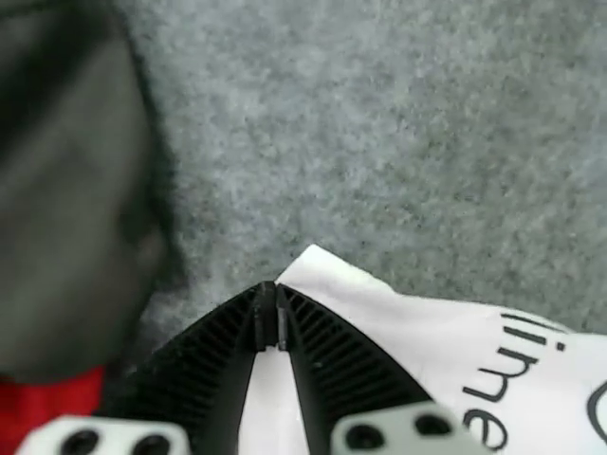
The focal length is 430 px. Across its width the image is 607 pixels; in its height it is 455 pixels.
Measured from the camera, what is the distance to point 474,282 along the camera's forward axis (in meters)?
0.129

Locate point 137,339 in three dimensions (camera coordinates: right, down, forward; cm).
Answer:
(-4.5, 3.4, 12.6)

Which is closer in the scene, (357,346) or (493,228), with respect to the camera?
(357,346)

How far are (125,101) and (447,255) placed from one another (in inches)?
3.83

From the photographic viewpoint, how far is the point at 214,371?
9.3cm

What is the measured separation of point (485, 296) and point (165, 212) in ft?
0.318

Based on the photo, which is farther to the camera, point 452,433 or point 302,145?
point 302,145

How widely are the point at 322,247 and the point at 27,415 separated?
92 mm

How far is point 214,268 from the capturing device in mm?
124

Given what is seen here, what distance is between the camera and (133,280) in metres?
0.109

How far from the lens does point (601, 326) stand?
0.445ft

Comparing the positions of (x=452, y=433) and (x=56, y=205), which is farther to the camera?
(x=56, y=205)

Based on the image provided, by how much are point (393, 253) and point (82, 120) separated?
0.291 feet

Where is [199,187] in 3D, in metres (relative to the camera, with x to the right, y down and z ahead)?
(-0.026, -0.010, 0.119)

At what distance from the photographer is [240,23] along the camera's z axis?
0.112 meters

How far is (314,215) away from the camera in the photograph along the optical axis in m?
0.123

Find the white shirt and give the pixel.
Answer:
(397, 333)

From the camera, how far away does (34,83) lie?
0.097 metres
